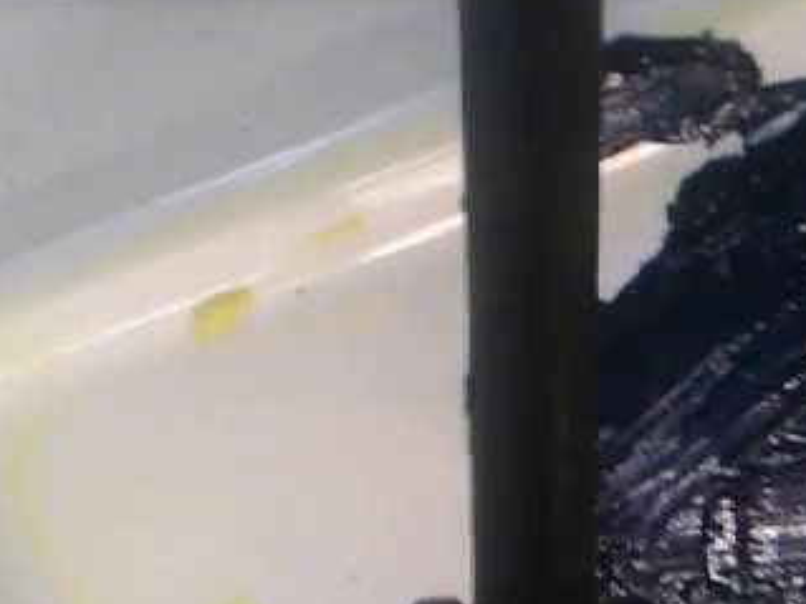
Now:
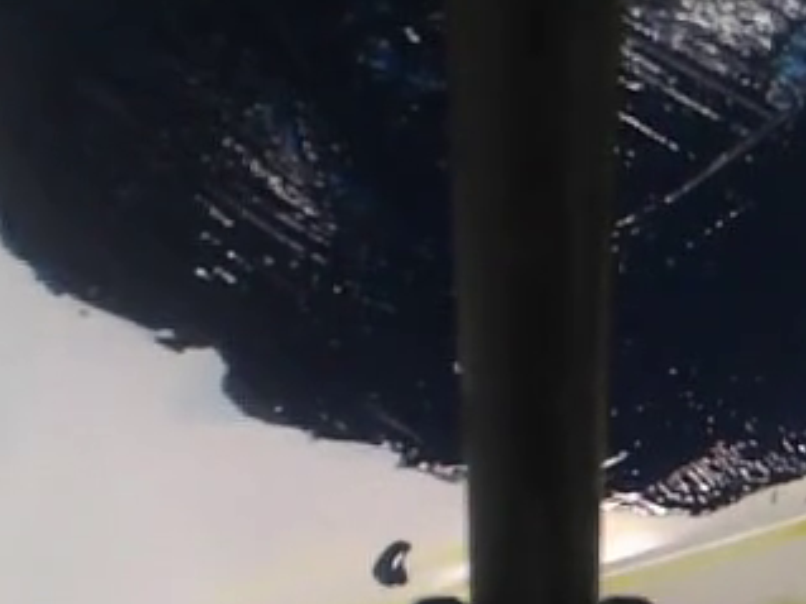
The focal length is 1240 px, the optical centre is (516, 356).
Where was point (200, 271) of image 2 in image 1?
out of view
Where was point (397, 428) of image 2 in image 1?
out of view
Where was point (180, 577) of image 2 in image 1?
out of view
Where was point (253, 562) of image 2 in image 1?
out of view
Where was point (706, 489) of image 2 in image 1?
out of view
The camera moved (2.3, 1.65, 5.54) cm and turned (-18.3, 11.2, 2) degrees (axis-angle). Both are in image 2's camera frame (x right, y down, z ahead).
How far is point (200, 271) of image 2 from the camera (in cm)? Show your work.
Same point in image 1: out of view, so can't triangulate
Estimated depth ≈ 13.6 cm
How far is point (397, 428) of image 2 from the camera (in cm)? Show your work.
Same point in image 1: out of view, so can't triangulate
Estimated depth ≈ 15.4 cm
